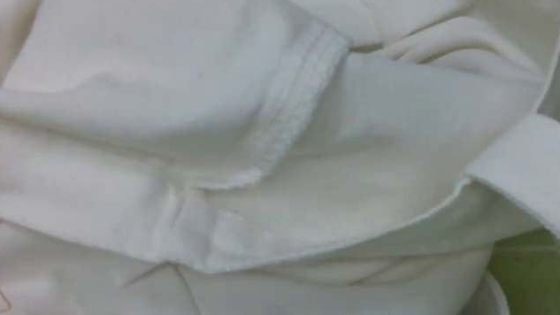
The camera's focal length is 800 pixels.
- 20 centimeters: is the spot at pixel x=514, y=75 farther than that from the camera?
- Yes.
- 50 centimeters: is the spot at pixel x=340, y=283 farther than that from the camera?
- No.
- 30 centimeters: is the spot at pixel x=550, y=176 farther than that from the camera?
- No.
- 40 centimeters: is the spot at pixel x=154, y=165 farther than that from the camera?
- No.
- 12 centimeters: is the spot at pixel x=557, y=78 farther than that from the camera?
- Yes.
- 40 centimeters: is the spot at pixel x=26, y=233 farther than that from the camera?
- No.
